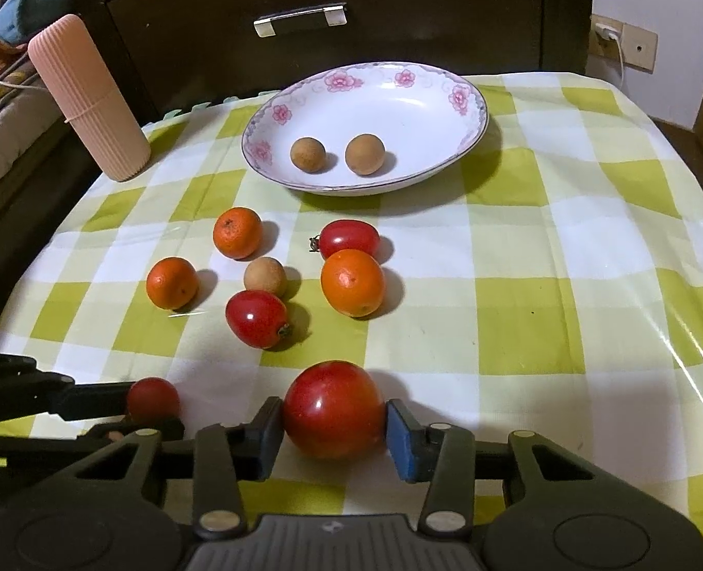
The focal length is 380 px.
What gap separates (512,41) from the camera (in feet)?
0.955

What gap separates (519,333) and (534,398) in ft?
0.116

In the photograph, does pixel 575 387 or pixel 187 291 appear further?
pixel 187 291

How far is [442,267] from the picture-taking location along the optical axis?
0.215 metres

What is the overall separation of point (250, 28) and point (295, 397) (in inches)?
14.83

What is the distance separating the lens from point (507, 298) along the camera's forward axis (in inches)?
7.68

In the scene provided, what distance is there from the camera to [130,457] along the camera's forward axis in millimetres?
74

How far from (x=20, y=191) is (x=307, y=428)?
421 mm

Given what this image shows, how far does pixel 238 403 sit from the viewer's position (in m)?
0.187

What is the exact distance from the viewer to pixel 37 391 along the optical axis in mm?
133

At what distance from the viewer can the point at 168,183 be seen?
32.1cm

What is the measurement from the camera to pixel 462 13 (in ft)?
0.924

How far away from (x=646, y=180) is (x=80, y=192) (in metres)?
0.567

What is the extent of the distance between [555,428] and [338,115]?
0.946ft

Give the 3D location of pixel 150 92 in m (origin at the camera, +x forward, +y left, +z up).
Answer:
(0.402, 0.253, 0.256)

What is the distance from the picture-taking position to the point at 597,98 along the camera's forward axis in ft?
0.917

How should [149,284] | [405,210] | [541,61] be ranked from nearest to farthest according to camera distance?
[149,284] → [405,210] → [541,61]

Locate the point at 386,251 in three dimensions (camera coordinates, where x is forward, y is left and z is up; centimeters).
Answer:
(22.9, -2.1, 2.0)

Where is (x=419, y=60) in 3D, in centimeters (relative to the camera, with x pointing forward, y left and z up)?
(33.3, -6.9, 22.6)

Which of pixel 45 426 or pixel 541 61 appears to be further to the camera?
pixel 541 61

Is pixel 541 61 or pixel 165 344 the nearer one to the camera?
pixel 165 344

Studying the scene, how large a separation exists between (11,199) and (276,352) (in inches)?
14.29

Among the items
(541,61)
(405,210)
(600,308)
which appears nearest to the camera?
(600,308)
